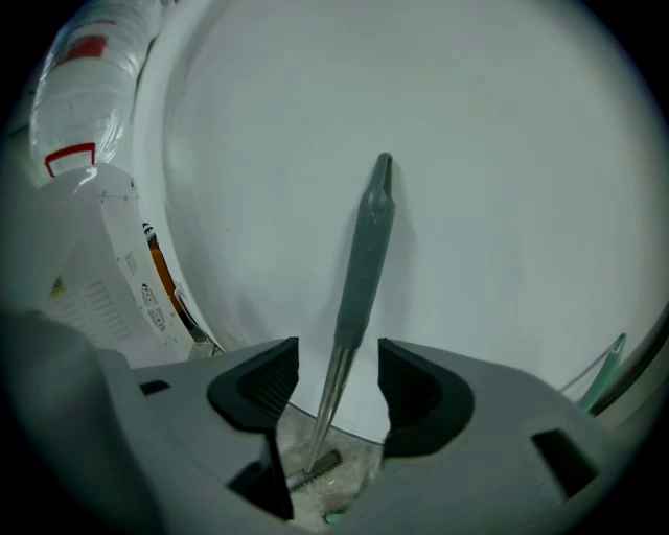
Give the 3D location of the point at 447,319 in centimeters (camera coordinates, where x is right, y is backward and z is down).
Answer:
(8.5, -10.2, 4.3)

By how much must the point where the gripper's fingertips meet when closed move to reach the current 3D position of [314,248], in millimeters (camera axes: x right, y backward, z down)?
(-12, -21, -66)

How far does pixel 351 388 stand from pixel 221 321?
33.6cm

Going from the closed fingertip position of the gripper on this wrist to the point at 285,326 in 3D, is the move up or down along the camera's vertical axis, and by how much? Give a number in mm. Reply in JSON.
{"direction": "down", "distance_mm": 33}

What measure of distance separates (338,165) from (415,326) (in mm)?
134

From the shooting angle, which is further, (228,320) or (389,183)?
(228,320)

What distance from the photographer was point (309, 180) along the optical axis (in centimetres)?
10.4

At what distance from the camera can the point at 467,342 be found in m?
0.10

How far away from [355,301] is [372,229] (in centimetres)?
4.0

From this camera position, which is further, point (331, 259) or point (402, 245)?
point (331, 259)

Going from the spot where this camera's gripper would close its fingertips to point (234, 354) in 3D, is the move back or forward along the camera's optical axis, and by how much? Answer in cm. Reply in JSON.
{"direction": "back", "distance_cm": 4.6}

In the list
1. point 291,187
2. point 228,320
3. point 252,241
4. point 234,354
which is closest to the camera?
point 234,354

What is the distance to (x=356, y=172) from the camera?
0.295 ft

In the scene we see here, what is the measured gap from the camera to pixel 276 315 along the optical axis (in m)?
0.20

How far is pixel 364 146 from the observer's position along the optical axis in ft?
0.27

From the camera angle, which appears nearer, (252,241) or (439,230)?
(439,230)

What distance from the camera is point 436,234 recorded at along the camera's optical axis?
0.09 m

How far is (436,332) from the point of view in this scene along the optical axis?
0.11m

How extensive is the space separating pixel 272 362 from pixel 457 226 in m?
0.12

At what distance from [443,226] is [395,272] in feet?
0.14

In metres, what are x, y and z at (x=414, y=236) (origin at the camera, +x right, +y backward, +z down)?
(0.048, -0.092, -0.017)

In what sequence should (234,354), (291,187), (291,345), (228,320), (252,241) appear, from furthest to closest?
(228,320), (252,241), (291,187), (291,345), (234,354)

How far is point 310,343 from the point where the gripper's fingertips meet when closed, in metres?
0.10

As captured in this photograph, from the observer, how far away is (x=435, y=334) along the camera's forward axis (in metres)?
0.11

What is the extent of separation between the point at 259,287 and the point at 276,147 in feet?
0.52

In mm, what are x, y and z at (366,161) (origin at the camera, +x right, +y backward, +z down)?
(18, -85, -62)

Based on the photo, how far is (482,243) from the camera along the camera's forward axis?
0.07 m
